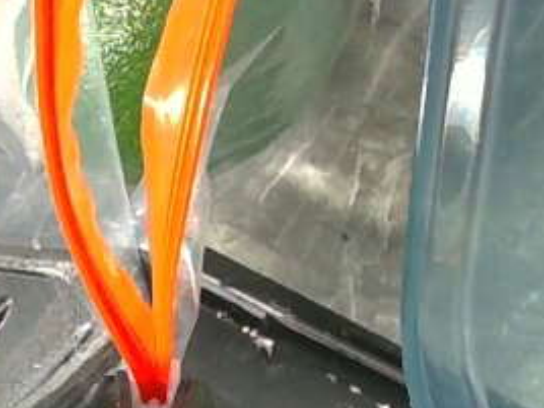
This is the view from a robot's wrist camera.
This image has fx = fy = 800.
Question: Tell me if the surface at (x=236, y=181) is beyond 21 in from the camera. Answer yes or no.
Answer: No

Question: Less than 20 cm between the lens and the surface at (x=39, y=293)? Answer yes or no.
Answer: Yes

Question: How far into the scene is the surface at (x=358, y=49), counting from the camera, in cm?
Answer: 26.3 cm

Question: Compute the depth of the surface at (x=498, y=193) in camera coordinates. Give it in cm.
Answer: 24.5 cm

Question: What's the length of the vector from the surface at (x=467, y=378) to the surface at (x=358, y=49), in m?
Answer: 0.113 m

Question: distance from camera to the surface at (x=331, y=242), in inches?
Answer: 11.5 in

